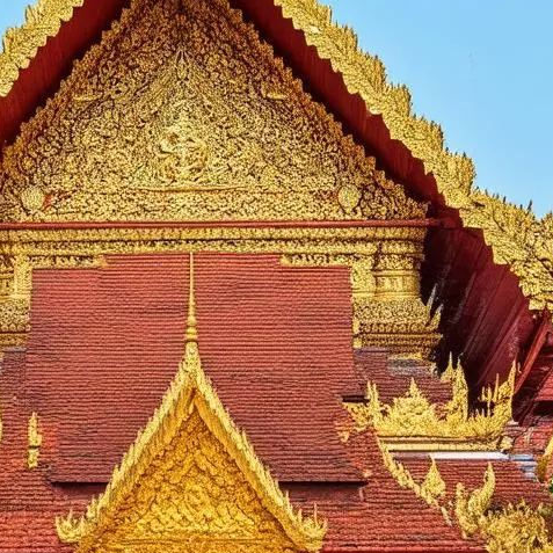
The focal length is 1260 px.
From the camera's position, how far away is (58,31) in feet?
38.5

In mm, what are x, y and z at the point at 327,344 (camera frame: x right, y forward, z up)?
(465, 11578, -628)

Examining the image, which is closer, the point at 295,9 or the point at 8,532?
the point at 8,532

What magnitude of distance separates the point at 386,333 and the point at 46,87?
13.9 feet

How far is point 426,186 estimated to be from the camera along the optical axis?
12078 millimetres

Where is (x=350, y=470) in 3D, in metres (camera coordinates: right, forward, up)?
(0.60, 10.28, -1.58)

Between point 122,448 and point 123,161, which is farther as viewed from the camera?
point 123,161

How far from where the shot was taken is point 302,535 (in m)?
9.29

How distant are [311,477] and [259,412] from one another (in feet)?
3.11

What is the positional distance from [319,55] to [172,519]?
473 centimetres

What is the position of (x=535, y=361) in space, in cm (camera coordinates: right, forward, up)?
(231, 1142, -76)

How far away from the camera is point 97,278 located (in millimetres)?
12022

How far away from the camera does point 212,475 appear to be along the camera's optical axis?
9549 millimetres

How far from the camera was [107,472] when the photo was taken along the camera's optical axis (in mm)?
10042

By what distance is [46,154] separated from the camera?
1266 cm

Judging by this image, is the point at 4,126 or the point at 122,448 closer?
the point at 122,448

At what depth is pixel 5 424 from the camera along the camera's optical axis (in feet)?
35.4

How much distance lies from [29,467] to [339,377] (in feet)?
9.49

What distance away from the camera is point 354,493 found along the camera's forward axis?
399 inches

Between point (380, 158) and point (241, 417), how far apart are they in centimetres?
330

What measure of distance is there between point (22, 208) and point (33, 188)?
0.78 ft
